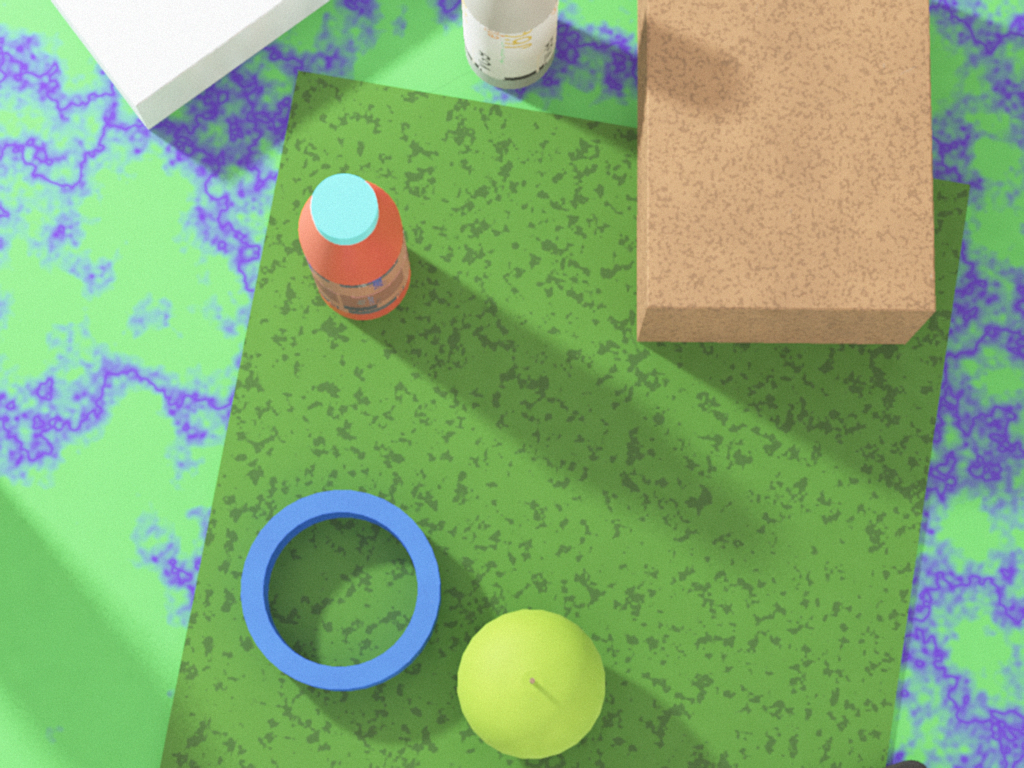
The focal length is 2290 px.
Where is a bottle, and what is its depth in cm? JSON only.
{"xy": [355, 247], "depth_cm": 104.9}
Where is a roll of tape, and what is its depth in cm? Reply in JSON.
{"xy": [280, 538], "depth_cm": 112.3}
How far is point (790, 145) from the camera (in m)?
1.094
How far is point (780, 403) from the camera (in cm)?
115.9
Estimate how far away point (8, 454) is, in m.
1.156
